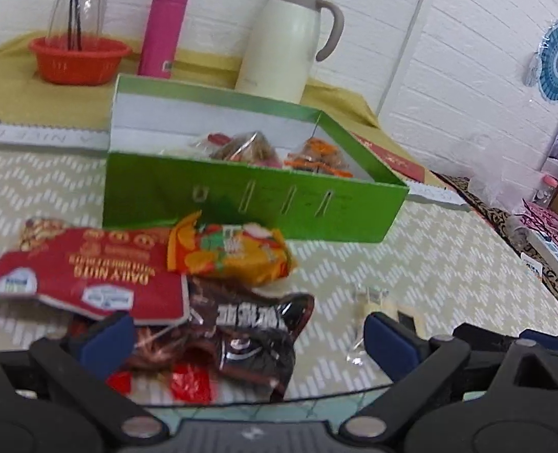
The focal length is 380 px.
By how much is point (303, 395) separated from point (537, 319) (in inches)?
13.65

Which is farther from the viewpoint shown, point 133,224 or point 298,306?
point 133,224

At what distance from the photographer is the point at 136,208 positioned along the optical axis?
277 millimetres

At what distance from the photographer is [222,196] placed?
0.970 feet

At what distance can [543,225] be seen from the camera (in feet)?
3.431

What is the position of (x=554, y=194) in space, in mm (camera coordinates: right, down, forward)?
(1179, -133, 1312)

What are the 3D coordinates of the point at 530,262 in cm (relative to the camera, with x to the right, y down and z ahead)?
(56.3, 8.1, 71.5)

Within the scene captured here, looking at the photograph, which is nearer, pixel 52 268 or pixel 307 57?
pixel 52 268

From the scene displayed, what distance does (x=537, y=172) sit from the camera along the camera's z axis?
49.77 inches

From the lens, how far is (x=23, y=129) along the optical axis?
0.364m

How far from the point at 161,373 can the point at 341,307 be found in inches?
6.11

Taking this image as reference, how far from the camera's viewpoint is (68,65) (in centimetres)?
48.7

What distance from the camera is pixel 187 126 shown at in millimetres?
461

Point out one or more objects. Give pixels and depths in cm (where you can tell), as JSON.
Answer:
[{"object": "cream jug", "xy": [287, 39], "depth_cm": 63.4}, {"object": "open green box", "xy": [244, 203], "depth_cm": 30.6}, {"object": "dark brown pack", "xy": [249, 339], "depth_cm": 21.1}, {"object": "red basket", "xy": [79, 60], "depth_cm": 48.5}, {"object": "glass carafe", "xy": [80, 3]}, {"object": "orange snack pack", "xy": [231, 254], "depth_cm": 26.7}]

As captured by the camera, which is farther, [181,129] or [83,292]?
[181,129]

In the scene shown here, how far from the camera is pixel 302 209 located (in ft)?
1.088

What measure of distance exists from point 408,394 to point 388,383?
7.72 inches

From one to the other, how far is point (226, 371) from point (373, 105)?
33.42 inches
